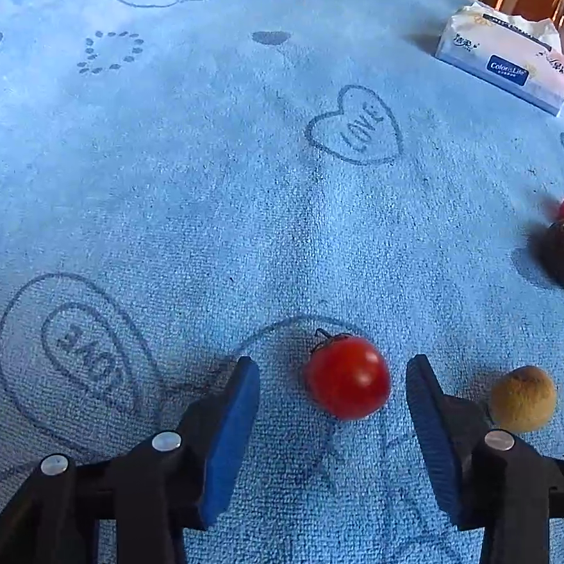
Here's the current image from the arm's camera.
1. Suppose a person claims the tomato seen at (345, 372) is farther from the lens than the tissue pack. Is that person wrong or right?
Wrong.
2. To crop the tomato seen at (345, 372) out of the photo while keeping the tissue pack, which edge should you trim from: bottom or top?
Bottom.
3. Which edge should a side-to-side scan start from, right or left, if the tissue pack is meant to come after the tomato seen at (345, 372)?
Left.
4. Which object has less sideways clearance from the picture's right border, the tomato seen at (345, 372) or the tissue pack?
The tissue pack.
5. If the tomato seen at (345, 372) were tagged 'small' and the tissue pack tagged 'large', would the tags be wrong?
No.
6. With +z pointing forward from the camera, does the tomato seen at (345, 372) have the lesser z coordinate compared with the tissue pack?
Yes.
